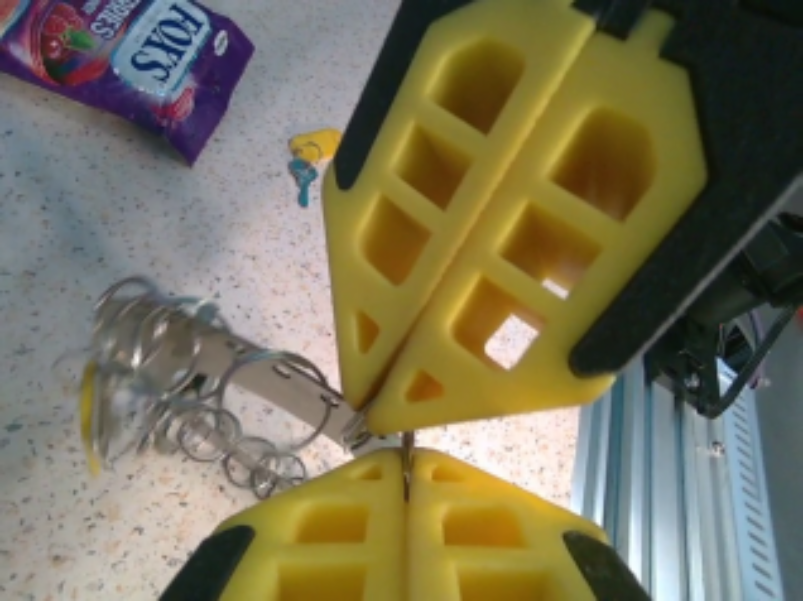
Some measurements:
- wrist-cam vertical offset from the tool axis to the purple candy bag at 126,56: Up 7.1 cm.
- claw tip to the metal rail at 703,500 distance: 32.8 cm.
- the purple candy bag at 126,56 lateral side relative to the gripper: Left.
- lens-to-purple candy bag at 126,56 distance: 26.1 cm.
